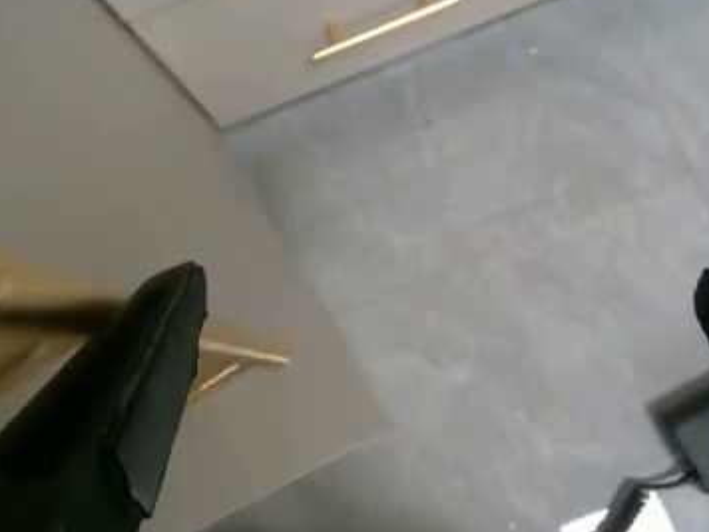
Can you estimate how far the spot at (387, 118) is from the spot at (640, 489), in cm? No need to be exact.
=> About 56 centimeters apart.
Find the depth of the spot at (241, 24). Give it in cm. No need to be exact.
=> I'd estimate 61 centimeters.
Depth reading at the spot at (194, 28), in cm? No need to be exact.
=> 59 centimeters from the camera.
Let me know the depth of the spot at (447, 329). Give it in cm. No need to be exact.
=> Its depth is about 80 centimeters.
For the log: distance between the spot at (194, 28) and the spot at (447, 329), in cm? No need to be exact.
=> Around 44 centimeters.
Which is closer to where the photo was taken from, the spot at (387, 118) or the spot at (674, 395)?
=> That would be the spot at (674, 395).
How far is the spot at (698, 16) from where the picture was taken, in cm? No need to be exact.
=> Depth: 84 centimeters.
